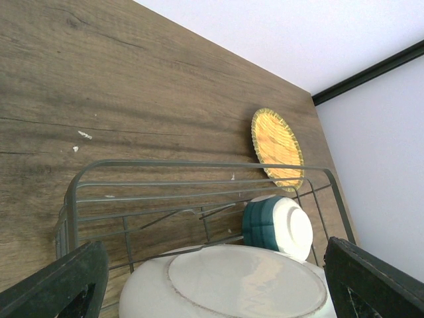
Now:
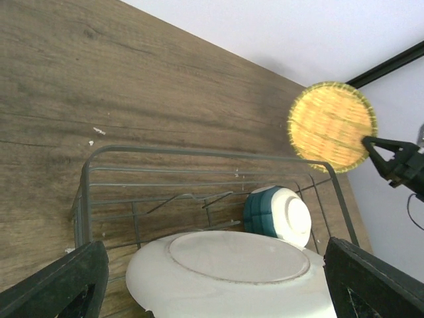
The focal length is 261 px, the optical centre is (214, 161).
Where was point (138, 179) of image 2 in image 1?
[129, 189]
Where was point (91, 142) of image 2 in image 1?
[75, 148]
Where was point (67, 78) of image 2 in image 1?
[47, 74]
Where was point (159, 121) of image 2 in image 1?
[152, 123]
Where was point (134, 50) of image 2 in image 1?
[123, 44]
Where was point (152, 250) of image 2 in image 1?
[148, 276]
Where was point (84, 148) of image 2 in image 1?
[67, 154]
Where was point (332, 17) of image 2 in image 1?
[331, 16]
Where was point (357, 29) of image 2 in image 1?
[354, 29]
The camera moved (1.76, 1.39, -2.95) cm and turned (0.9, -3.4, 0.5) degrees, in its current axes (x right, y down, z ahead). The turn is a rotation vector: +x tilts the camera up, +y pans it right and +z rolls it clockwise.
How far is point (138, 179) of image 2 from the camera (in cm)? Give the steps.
In image 1: (129, 189)
Lens distortion: small
With the camera's turn undone = (129, 189) rotated by (-0.9, 3.4, -0.5) degrees = (146, 193)
Parallax in y = 193 - 179 = 14 px
Pixels from centre = 193 - 161 = 32 px
Depth = (focal length * move down - pixels from centre * move ahead) / parallax = (261 * 1.39 - 32 * (-2.95)) / 14 = (362.79 - (-94.4)) / 14 = 457.19 / 14 = 32.7 cm
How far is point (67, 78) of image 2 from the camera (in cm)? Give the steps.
In image 1: (47, 74)
Lens distortion: small
With the camera's turn undone = (47, 74) rotated by (-0.9, 3.4, -0.5) degrees = (68, 83)
Parallax in y = 83 - 78 = 5 px, too small to triangulate
Depth by eye ≈ 30.8 cm
